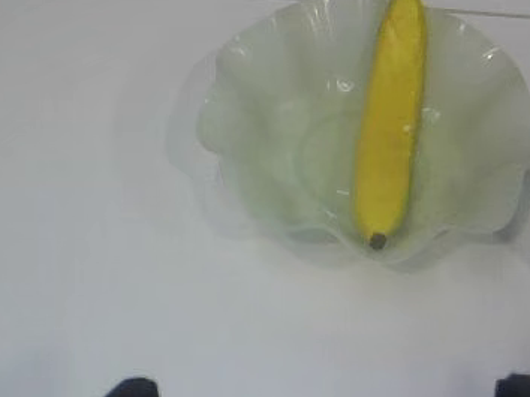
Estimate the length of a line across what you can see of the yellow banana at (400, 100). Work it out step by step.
Actual size ~ 3.8 cm
Opposite edges: (367, 96), (422, 104)
Apparent size = sqrt((422 - 367)**2 + (104 - 96)**2) = 56 px
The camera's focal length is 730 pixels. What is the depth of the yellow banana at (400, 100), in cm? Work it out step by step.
Depth = focal length * actual size / apparent size = 730 * 3.8 / 56 = 49.5 cm
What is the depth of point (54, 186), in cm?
48.6
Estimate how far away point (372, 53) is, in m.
0.521
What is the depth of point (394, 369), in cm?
43.1
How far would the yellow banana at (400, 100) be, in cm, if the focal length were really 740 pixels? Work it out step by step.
Depth = focal length * actual size / apparent size = 740 * 3.8 / 56 = 50.2 cm
